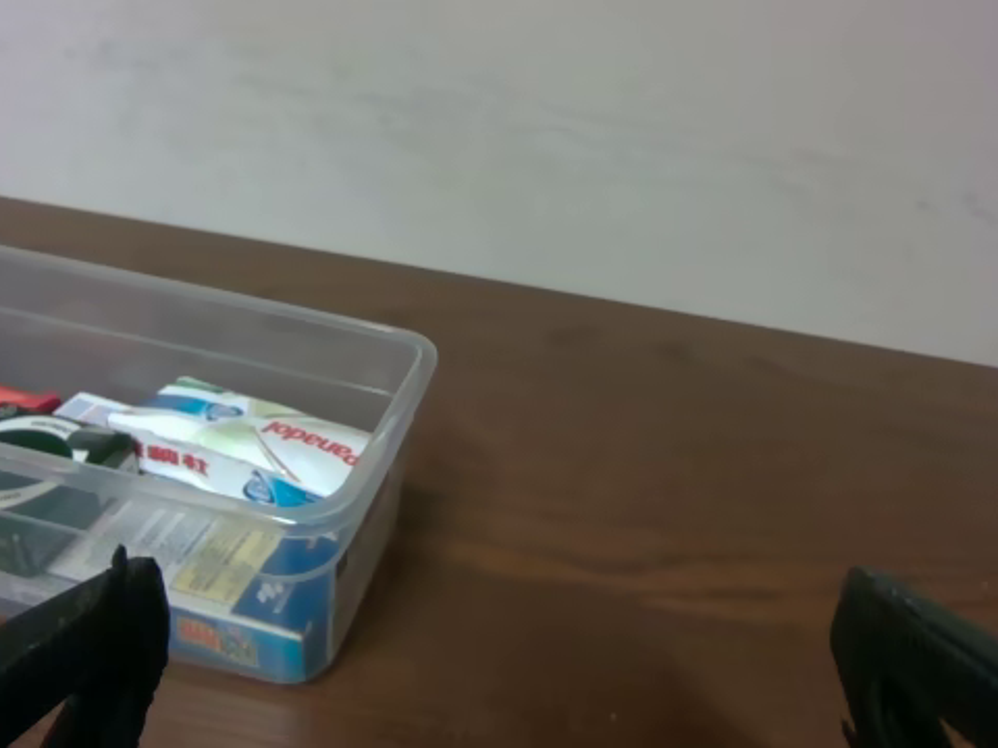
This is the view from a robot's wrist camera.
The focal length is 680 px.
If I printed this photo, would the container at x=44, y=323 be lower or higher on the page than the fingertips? Higher
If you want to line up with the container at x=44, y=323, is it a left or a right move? Left
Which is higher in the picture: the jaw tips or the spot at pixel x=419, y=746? The jaw tips
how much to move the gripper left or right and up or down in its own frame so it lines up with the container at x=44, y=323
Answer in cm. 23.7 cm to the left / 5.0 cm down
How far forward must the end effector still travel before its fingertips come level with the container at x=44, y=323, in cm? 25.2 cm
